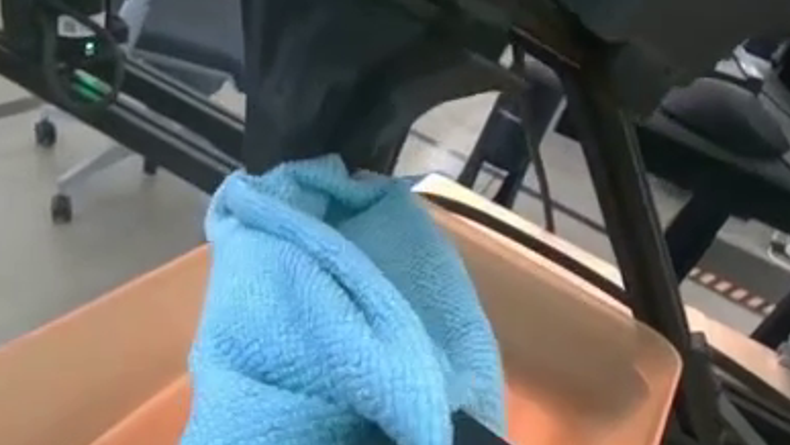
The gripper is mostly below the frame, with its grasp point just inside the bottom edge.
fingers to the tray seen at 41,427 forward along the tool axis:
10 cm
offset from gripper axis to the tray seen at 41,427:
left 11 cm and down 6 cm
